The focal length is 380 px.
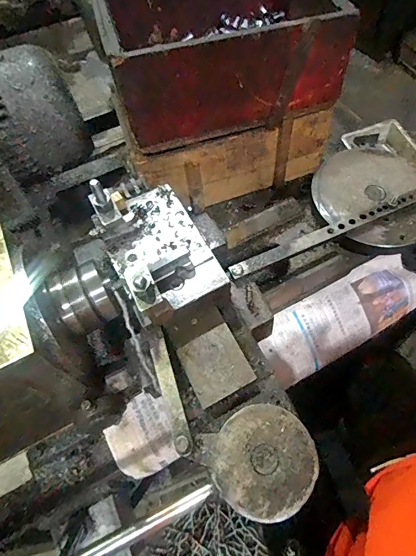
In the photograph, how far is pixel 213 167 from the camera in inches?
25.93

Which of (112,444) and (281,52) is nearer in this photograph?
(281,52)

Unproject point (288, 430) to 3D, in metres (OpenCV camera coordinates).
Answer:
(0.082, 0.153, 0.394)

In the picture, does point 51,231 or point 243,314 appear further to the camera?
point 51,231

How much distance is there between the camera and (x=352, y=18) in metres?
0.491

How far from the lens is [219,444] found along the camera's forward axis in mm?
397

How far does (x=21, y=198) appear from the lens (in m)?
0.571

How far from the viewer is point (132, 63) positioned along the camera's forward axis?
0.475 m

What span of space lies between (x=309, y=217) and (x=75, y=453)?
48.9cm

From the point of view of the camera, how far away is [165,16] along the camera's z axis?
0.644 metres

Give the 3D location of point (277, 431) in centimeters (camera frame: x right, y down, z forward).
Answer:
(7.1, 15.4, 39.5)

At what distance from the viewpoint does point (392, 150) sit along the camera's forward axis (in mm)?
782

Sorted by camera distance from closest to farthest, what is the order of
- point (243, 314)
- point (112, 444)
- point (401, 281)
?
point (243, 314)
point (112, 444)
point (401, 281)

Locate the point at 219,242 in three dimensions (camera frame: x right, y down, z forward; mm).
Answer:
(17, -51, 543)

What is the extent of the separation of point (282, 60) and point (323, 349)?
431 millimetres

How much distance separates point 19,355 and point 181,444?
17.2 cm

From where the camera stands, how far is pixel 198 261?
0.464 metres

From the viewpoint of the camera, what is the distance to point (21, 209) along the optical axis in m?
0.573

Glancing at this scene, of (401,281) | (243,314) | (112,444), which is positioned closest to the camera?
(243,314)

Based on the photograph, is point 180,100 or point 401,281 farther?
point 401,281

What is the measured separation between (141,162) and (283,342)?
0.360m

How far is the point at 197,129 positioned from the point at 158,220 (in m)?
0.180

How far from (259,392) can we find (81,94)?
913 mm
